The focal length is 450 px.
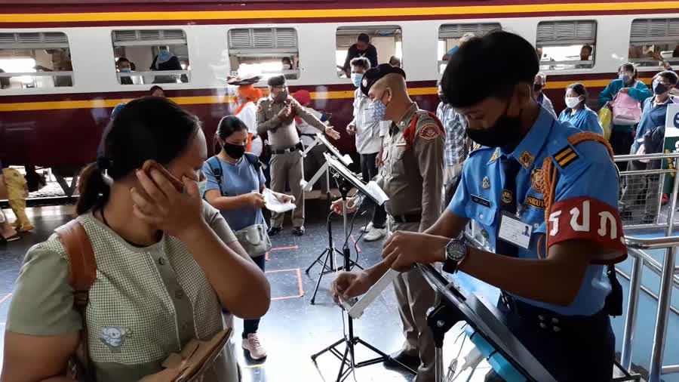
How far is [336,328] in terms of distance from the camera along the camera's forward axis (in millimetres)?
3527

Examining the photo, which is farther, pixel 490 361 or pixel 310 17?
pixel 310 17

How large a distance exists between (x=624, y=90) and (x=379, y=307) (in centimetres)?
509

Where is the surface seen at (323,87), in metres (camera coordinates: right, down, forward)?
(-0.24, -1.52, 6.66)

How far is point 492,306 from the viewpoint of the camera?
1334mm

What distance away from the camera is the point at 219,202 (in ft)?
9.23

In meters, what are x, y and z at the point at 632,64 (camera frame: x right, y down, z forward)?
(4.22, -1.82, 6.54)

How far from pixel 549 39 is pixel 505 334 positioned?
711 cm

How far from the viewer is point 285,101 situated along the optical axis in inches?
217

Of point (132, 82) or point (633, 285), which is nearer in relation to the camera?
point (633, 285)

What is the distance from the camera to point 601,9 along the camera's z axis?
22.9 ft

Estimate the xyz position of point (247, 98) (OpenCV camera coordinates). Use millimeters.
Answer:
(-1159, -1169, 5750)

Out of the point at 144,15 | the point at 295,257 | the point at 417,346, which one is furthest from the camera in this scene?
the point at 144,15

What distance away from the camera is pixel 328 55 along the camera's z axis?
656cm

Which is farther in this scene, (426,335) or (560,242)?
(426,335)

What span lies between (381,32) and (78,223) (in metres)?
6.33

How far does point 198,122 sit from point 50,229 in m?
5.77

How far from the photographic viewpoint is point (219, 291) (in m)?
1.21

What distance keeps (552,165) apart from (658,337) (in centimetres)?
152

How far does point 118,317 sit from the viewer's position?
1145 mm

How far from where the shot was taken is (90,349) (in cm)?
116

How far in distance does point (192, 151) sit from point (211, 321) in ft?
1.59

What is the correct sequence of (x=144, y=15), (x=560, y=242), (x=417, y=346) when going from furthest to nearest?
(x=144, y=15) > (x=417, y=346) > (x=560, y=242)
